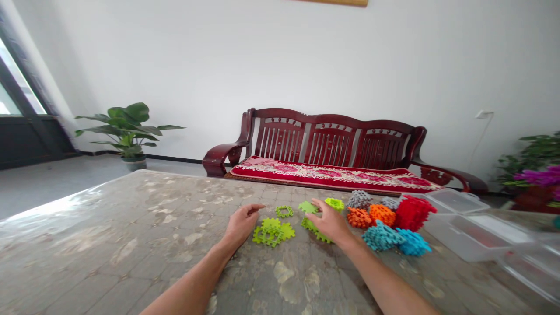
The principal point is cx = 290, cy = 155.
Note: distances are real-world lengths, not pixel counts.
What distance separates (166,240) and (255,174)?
0.628m

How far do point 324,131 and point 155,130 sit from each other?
1535mm

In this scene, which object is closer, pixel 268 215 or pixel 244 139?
pixel 268 215

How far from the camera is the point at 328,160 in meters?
1.398

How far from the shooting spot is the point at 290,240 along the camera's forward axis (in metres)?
0.355

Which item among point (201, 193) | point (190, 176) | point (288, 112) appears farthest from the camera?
point (288, 112)

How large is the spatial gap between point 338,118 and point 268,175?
975mm

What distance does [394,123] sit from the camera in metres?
1.353

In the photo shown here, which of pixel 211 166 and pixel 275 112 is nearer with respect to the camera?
pixel 211 166

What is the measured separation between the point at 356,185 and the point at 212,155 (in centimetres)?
98.5

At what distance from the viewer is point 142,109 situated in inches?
48.20

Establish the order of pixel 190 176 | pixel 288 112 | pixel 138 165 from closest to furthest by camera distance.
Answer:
pixel 190 176 < pixel 288 112 < pixel 138 165

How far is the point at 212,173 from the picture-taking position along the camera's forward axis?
878 millimetres

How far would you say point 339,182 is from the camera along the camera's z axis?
0.941m

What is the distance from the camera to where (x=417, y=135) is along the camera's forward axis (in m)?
1.293

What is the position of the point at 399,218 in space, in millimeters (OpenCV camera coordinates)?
(329, 253, 417)

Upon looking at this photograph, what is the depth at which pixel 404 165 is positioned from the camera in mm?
1376

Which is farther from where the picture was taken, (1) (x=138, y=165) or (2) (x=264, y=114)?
(1) (x=138, y=165)

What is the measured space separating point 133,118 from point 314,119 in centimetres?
170.7

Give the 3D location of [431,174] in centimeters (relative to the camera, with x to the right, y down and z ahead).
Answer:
(119.6, 21.3, 117.0)

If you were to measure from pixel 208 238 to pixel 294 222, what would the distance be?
0.741ft

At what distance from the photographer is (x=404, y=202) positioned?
15.79 inches

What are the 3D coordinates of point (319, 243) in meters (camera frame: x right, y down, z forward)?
(0.073, 0.300, 0.354)
